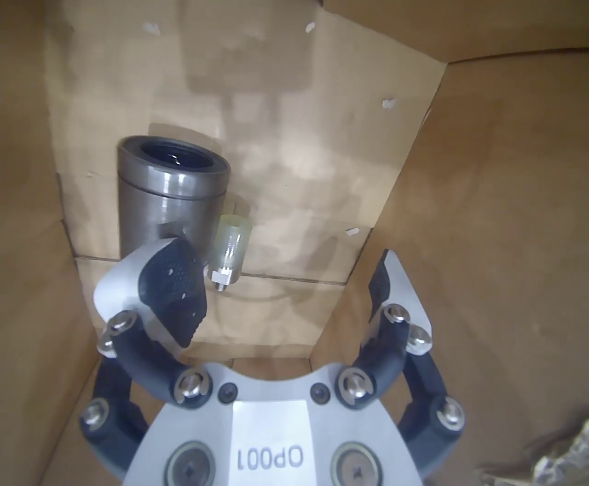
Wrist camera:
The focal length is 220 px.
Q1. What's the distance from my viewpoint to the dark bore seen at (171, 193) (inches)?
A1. 3.8 in.

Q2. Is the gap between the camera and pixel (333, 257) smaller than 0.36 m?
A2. Yes.

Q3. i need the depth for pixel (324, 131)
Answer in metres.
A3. 0.136 m.

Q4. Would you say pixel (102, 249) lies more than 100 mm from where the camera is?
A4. Yes.

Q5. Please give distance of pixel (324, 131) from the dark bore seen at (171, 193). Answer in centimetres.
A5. 9.8 cm.

